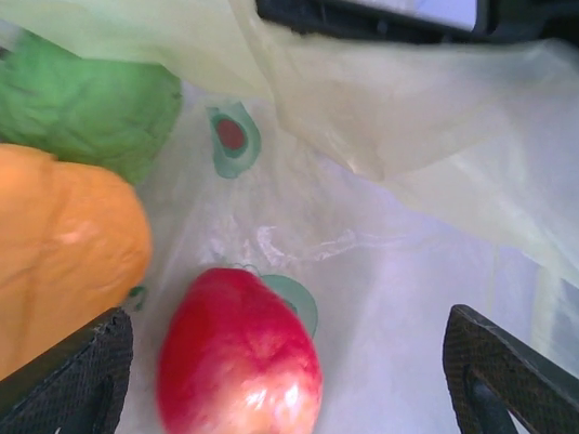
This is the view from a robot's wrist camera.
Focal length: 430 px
Which sideways move, left or right, gets the gripper away from the red apple seen at <237, 364>?
Answer:
right
The green fruit seen at <83, 106> remains still. In the picture, must the red apple seen at <237, 364> travel down or up to get to it?
Answer:
up
gripper moves left: farther from the green fruit seen at <83, 106>?
Answer:
no
Looking at the image, is the orange fruit seen at <35, 247> to the left or to the right of the gripper's fingertips?
Answer:
left
